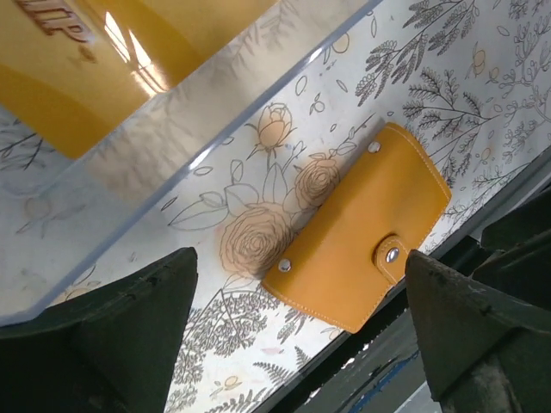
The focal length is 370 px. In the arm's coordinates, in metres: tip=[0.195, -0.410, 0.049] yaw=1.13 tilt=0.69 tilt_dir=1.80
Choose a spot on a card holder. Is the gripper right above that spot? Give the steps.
Card holder: at (332, 277)
Where the gripper would land: (258, 222)
Error right in the image ≈ 0.032 m
Error up in the image ≈ -0.035 m
Image right, in the arm's axes = (cos(yaw), sin(yaw)) = (cos(1.13), sin(1.13)) = (0.427, 0.904)
Image up, in the arm's axes = (-sin(yaw), cos(yaw)) = (-0.904, 0.427)
Move = error right * image right + error up * image up = 0.032 * (0.427, 0.904) + (-0.035) * (-0.904, 0.427) = (0.045, 0.014) m
New position = tip + move = (0.195, -0.410) + (0.045, 0.014) = (0.240, -0.396) m
Distance to move = sqrt(0.045^2 + 0.014^2) = 0.047 m
Lined up (within 0.02 m)? 0.047 >= 0.02, so no
